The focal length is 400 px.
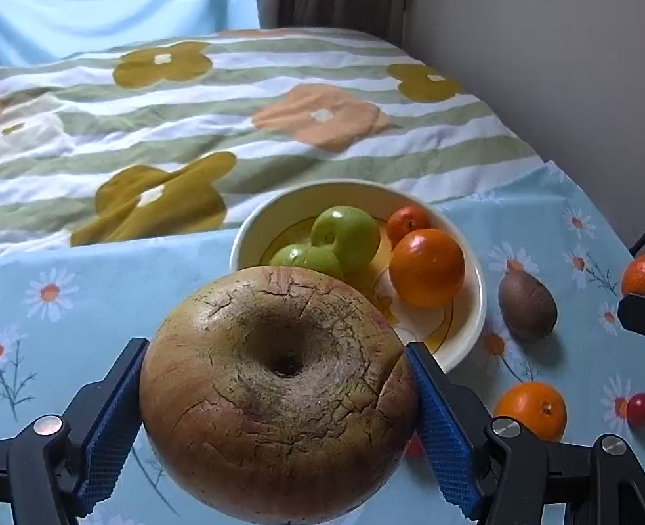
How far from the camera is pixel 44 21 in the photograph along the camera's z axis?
0.978 metres

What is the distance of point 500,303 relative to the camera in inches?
12.92

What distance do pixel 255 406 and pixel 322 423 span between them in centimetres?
1.4

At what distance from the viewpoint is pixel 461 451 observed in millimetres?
71

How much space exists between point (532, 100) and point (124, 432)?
117.8cm

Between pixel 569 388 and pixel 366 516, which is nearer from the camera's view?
pixel 366 516

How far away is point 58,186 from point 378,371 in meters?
0.737

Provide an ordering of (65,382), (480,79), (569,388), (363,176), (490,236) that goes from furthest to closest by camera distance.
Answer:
(480,79) → (363,176) → (490,236) → (569,388) → (65,382)

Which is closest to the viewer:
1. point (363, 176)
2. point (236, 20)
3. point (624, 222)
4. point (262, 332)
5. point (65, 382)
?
point (262, 332)

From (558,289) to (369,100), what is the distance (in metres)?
0.694

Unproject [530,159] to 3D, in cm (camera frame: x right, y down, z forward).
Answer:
(45.9, -21.4, 78.0)

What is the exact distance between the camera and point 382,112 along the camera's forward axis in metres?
0.868

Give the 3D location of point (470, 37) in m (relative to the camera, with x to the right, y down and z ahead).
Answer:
(0.487, -0.693, 1.070)

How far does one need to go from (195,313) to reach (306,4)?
1.487m

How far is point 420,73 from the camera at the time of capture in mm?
1041

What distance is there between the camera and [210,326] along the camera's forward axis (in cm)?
9.0

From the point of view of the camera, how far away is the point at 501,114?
107.3 cm

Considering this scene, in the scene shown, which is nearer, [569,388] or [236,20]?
[569,388]

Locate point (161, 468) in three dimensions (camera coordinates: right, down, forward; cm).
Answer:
(-9.9, 13.4, 22.1)

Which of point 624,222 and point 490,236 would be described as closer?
point 490,236

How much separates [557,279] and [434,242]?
0.595 ft

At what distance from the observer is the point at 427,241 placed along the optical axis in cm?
29.7

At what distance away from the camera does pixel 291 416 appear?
0.261 ft
